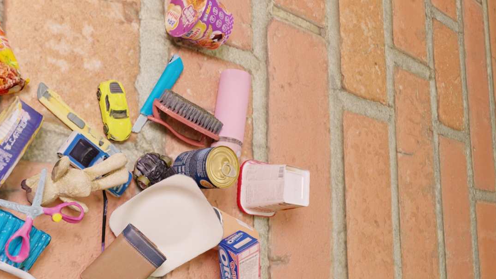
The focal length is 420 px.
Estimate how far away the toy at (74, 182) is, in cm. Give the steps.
Edges: (20, 186), (128, 179)
Actual size parallel to the image plane ~ 16.3 cm
Size in the image = sqrt((128 - 20)**2 + (186 - 179)**2) = 108 px
Distance = focal length * actual size / size in the image = 420 * 16.3 / 108 = 63.4 cm
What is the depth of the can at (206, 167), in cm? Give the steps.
Edges: (175, 173), (239, 163)
Actual size parallel to the image plane ~ 11.8 cm
Size in the image = sqrt((239 - 175)**2 + (173 - 163)**2) = 65 px
Distance = focal length * actual size / size in the image = 420 * 11.8 / 65 = 76.2 cm
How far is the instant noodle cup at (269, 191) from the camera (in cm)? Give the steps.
Edges: (237, 188), (309, 188)
Actual size parallel to the image plane ~ 14.9 cm
Size in the image = 309 - 237 = 72 px
Distance = focal length * actual size / size in the image = 420 * 14.9 / 72 = 86.9 cm
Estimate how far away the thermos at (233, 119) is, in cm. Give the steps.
Edges: (236, 69), (226, 146)
Actual size parallel to the image plane ~ 15.9 cm
Size in the image = sqrt((236 - 226)**2 + (146 - 69)**2) = 78 px
Distance = focal length * actual size / size in the image = 420 * 15.9 / 78 = 85.6 cm
